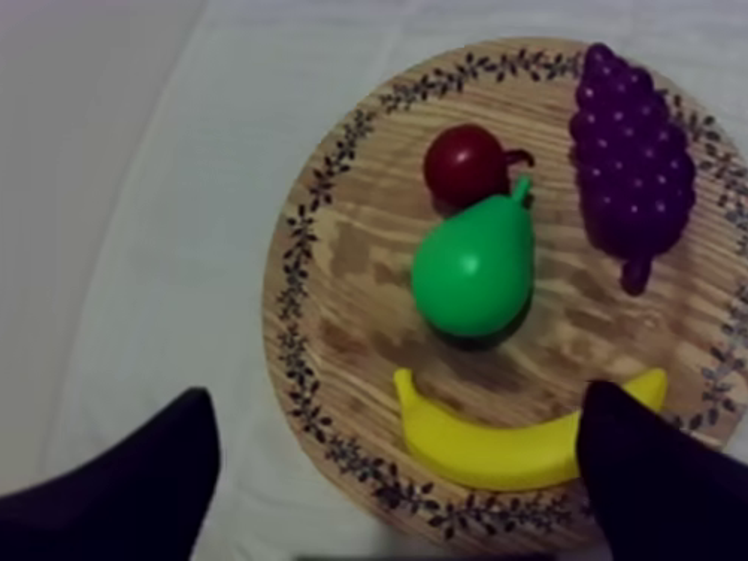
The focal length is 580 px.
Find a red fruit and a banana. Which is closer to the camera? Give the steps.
Red fruit: pixel (468, 160), depth ≈ 32.6 cm
Banana: pixel (491, 458), depth ≈ 28.5 cm
Depths: 28.5 < 32.6
Answer: banana
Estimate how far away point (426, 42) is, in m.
0.422
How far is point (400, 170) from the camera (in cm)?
39.3
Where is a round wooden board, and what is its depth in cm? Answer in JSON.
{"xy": [345, 330], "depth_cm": 38.0}
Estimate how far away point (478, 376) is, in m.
0.339
